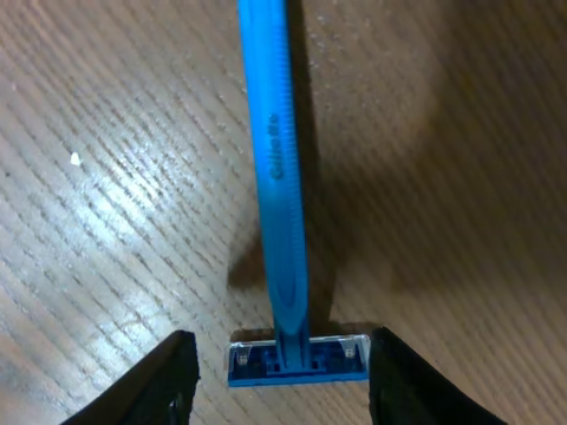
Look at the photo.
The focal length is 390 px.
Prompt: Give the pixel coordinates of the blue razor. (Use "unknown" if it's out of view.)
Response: (275, 155)

